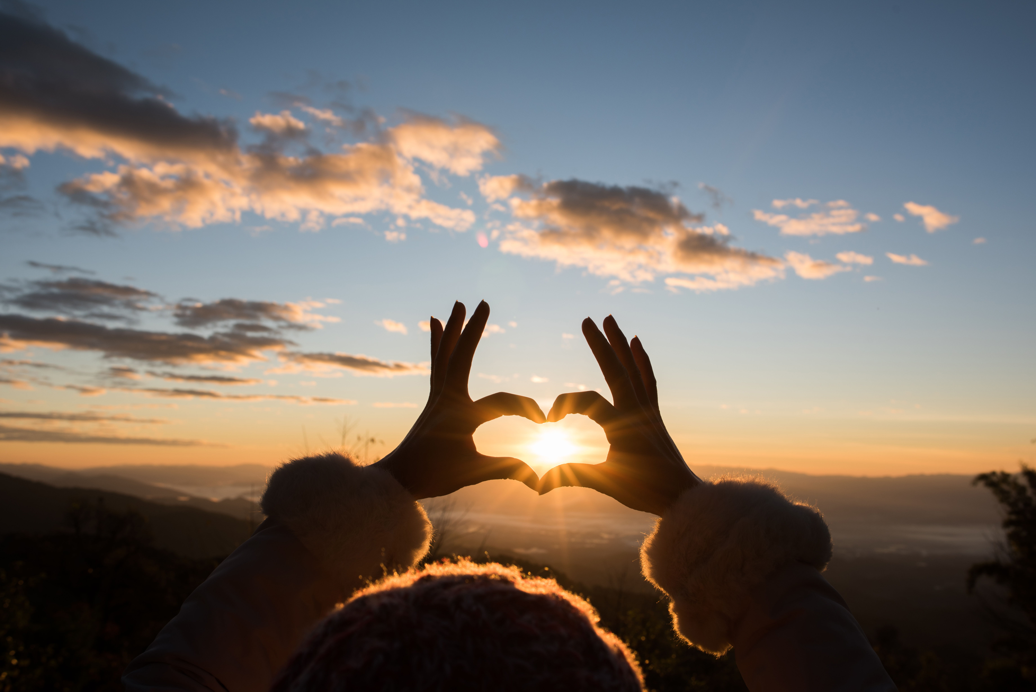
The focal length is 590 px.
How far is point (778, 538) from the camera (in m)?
0.458
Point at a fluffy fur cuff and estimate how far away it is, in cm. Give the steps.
Location: (727, 553)
Edge pixels: (669, 595), (802, 503)
Apparent span = √((802 − 669)² + (595 − 503)²) = 162 px
Actual span ≈ 13.0 cm
Depth = focal length × actual span / apparent span = 590 × 13.0 / 162 = 47.3 cm
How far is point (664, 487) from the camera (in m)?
0.551
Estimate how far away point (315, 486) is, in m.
0.505
